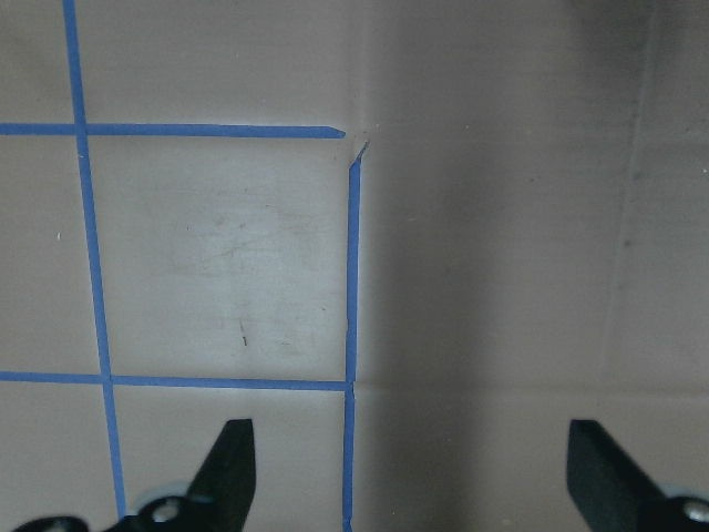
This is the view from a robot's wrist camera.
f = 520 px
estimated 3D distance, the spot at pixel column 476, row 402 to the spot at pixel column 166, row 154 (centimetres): 36.4
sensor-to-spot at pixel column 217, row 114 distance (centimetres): 43.7
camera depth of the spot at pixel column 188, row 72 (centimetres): 42.9
